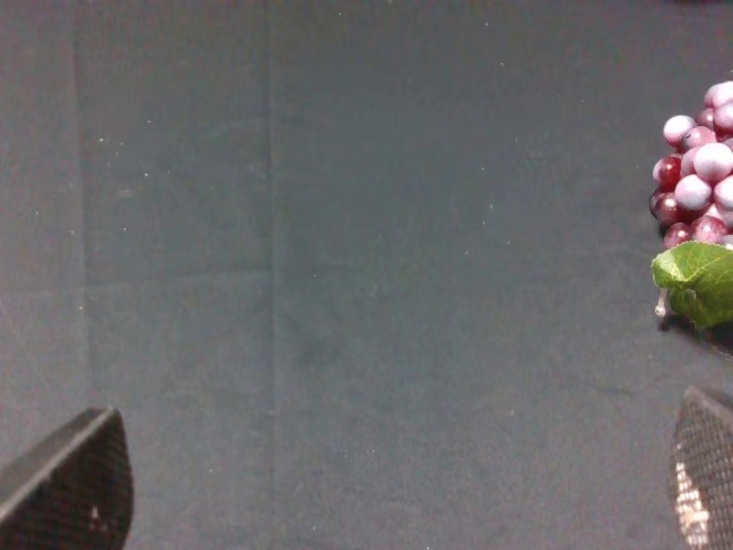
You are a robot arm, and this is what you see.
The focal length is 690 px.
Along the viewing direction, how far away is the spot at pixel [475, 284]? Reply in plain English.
Seen from the camera, the spot at pixel [475, 284] lies at a depth of 402 millimetres.
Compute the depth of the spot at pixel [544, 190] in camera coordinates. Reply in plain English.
The camera's distance to the spot at pixel [544, 190] comes out to 438 millimetres.
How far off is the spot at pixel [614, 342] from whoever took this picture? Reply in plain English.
The spot at pixel [614, 342] has a depth from the camera of 385 millimetres.
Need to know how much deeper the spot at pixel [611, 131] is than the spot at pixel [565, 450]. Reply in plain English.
Measured from the camera, the spot at pixel [611, 131] sits behind the spot at pixel [565, 450] by 112 millimetres.
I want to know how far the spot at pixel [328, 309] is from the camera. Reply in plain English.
From where the picture was taken, the spot at pixel [328, 309] is about 392 millimetres away.
